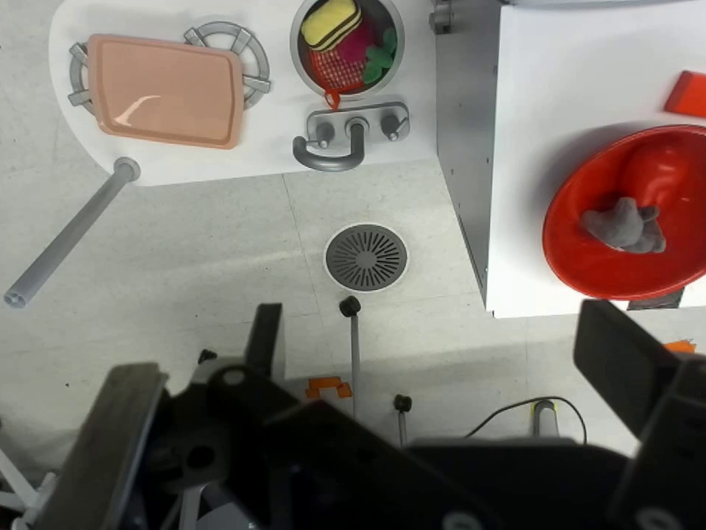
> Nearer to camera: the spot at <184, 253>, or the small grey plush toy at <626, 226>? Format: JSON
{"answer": "small grey plush toy at <626, 226>"}
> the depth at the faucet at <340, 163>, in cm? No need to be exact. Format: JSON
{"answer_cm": 73}
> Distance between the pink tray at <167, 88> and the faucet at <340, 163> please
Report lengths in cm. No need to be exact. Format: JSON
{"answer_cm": 29}
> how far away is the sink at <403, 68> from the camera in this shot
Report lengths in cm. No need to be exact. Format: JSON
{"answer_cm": 80}
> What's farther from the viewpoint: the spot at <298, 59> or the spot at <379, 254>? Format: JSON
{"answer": "spot at <379, 254>"}
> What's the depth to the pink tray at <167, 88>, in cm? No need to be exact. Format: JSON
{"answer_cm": 79}
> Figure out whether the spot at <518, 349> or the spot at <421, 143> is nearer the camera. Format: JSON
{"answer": "spot at <421, 143>"}
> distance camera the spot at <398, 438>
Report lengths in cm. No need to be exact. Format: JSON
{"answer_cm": 196}
